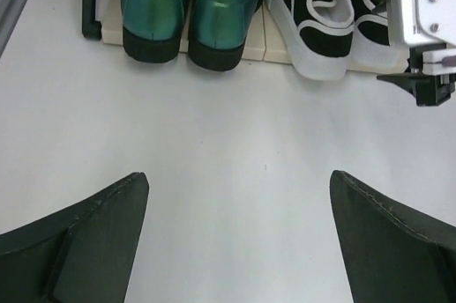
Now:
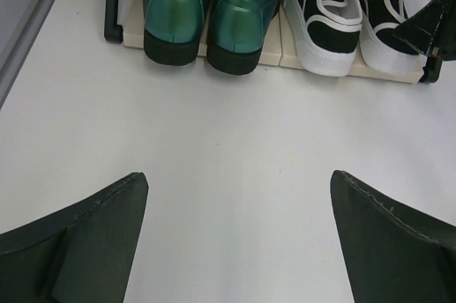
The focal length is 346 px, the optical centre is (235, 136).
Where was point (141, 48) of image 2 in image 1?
[120, 45]
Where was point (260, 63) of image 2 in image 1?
[244, 58]
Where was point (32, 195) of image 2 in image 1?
[10, 201]
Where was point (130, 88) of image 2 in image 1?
[111, 87]
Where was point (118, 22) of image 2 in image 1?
[96, 18]
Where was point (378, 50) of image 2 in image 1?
[362, 44]
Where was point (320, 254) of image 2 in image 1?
[306, 251]
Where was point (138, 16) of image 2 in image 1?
[116, 12]
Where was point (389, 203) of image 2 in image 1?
on the gripper
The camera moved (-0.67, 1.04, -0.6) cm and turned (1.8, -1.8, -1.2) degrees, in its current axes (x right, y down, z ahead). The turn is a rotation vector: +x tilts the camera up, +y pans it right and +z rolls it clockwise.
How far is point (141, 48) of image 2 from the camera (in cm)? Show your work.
Same point in image 1: (120, 45)
Lens distortion: small
Without the rotation = (120, 45) rotated by (-1.8, 1.8, 1.2) degrees = (135, 55)
Shift in y = 55 − 48 = 7 px, too small to triangulate
Depth by eye ≈ 49.9 cm
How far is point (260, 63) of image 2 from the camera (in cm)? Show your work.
Same point in image 1: (244, 58)
Lens distortion: small
Without the rotation = (244, 58) rotated by (-1.8, 1.8, 1.2) degrees = (256, 70)
Shift in y = 70 − 63 = 7 px, too small to triangulate
Depth by eye ≈ 52.2 cm
